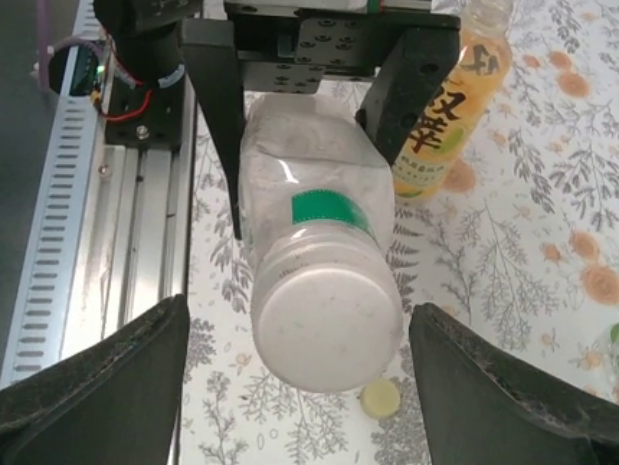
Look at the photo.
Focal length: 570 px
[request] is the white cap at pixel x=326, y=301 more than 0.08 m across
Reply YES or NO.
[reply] NO
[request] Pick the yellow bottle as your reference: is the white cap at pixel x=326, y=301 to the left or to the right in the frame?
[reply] left
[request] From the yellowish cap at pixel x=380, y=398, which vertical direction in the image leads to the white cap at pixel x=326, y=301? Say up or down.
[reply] up
